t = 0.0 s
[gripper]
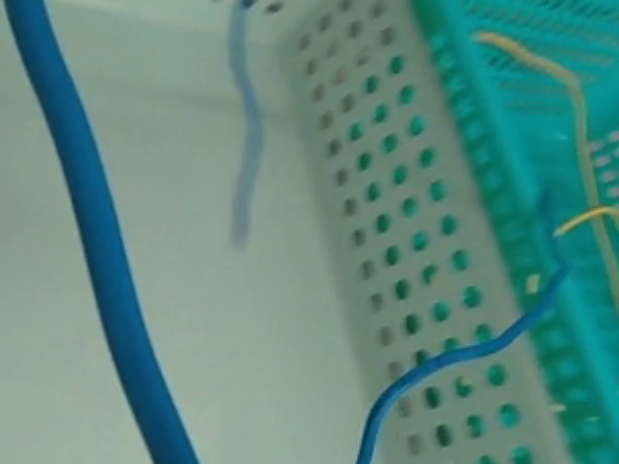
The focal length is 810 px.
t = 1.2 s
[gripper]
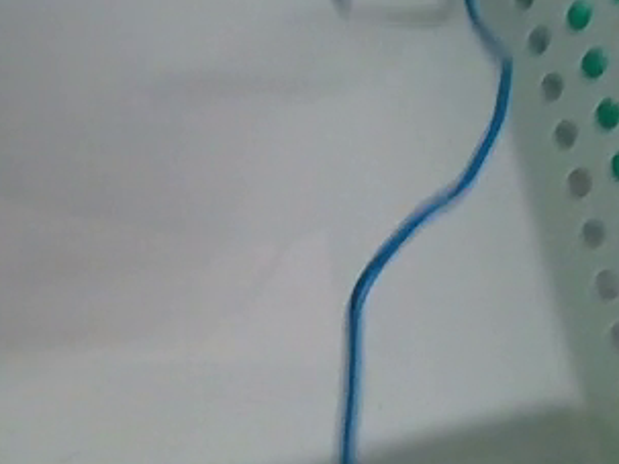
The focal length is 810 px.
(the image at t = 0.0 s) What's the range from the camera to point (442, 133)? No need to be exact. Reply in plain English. The distance between the camera and point (442, 133) comes out to 12 in.
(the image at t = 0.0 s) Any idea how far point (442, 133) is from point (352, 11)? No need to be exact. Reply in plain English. Point (352, 11) lies at a distance from point (442, 133) of about 3 in.
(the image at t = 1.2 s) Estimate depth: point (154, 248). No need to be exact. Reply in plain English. From the lens, point (154, 248) is about 8 in away.
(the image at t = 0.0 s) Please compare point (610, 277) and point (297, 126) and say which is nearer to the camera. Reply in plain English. Between point (610, 277) and point (297, 126), the one more in the foreground is point (297, 126).
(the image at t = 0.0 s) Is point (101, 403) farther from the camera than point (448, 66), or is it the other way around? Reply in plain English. Of the two, point (101, 403) and point (448, 66), the farther is point (448, 66).
